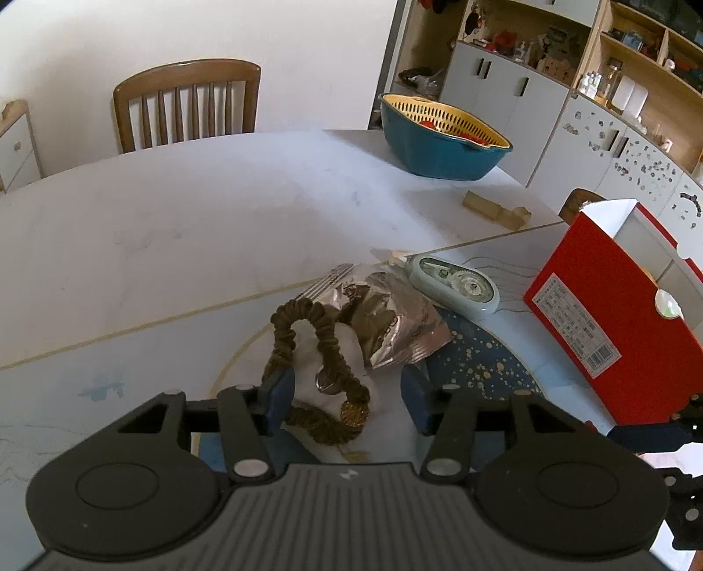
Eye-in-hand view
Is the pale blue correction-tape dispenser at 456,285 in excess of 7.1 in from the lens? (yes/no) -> Yes.
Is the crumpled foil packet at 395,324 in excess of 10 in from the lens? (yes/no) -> No.
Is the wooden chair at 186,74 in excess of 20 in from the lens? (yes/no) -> Yes.
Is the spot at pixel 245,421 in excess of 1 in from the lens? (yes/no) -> Yes.
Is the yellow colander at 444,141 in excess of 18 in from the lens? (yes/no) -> No.
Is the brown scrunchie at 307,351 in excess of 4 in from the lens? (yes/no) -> Yes.
